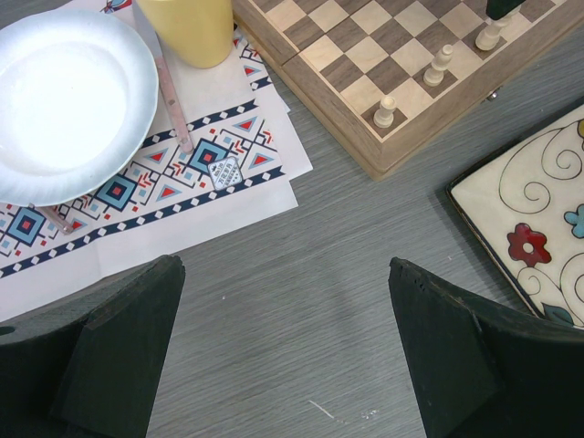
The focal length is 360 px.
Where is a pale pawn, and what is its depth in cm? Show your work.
Pixel: (434, 73)
Opposite edges: (427, 85), (452, 47)
Size in pixels = sqrt((452 - 427)^2 + (85 - 47)^2) = 45 px
Actual size ≈ 3.7 cm
Depth = focal length * actual size / size in pixels = 360 * 3.7 / 45 = 29.6 cm
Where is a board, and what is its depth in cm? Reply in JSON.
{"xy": [343, 54], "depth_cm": 33.9}
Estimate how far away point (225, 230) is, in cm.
33.5
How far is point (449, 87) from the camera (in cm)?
32.4
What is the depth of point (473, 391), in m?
0.083
